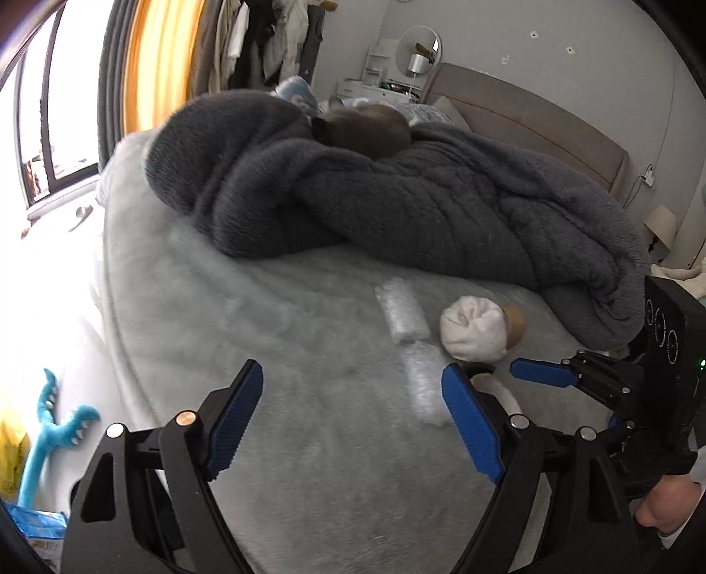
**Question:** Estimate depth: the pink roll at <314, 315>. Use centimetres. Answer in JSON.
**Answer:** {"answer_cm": null}

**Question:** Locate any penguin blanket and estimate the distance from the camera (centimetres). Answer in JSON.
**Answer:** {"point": null, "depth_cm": null}

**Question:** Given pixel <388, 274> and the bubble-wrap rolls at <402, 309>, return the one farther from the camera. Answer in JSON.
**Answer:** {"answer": "pixel <388, 274>"}

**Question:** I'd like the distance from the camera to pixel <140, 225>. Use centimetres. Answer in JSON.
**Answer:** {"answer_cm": 28.2}

